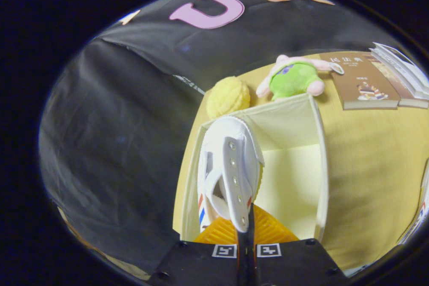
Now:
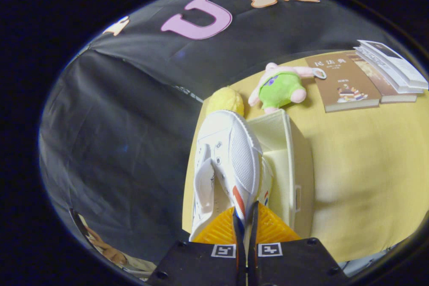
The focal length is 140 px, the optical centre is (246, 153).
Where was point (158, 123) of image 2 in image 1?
[154, 112]
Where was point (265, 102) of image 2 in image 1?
[276, 92]
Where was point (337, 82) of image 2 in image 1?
[356, 79]
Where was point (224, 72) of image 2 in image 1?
[231, 64]
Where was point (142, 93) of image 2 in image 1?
[141, 81]
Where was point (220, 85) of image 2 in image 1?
[225, 76]
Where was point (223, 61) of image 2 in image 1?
[231, 52]
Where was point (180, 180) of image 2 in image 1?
[174, 176]
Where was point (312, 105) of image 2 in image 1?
[328, 101]
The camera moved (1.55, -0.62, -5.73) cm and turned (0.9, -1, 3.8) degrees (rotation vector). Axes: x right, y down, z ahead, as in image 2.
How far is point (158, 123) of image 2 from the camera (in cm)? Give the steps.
Same point in image 1: (154, 112)
Lens distortion: too large to triangulate
Estimated depth ≈ 63.6 cm
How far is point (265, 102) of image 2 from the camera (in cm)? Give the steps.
Same point in image 1: (276, 92)
Lens distortion: too large to triangulate
Estimated depth ≈ 37.1 cm
